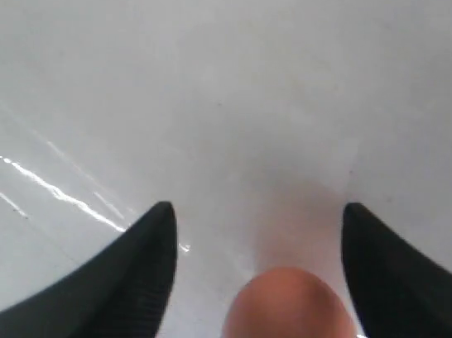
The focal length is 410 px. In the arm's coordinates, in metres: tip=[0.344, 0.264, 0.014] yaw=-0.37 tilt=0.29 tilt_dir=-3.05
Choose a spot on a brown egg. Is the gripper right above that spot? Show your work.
Brown egg: at (286, 302)
Going straight down, the gripper lands at: (273, 200)
Gap right in the image ≈ 0.011 m
Gap up in the image ≈ -0.008 m
Image right, in the arm's axes = (cos(yaw), sin(yaw)) = (cos(-0.37), sin(-0.37)) = (0.932, -0.362)
Image up, in the arm's axes = (-sin(yaw), cos(yaw)) = (0.362, 0.932)
Move = gap right · image right + gap up · image up = 0.011 · (0.932, -0.362) + (-0.008) · (0.362, 0.932) = (0.007, -0.011) m
Goal = tip + move = (0.344, 0.264) + (0.007, -0.011) = (0.351, 0.253) m
Length of the move = √(0.007² + (-0.011)²) = 0.013 m
Lined up (within 0.02 m)? 0.013 < 0.02, so yes
